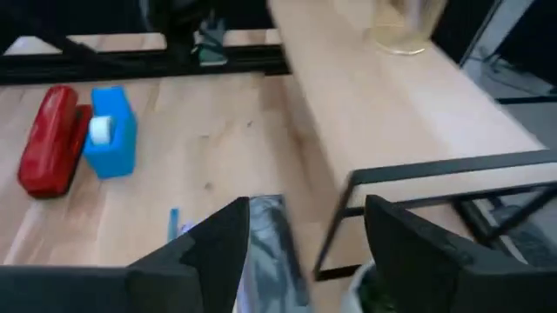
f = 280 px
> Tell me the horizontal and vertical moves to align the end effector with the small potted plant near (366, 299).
right 58 mm, down 128 mm
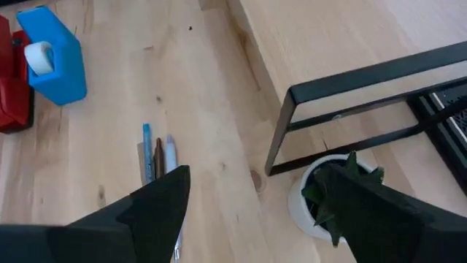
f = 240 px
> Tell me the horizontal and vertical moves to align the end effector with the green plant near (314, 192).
right 57 mm, down 62 mm
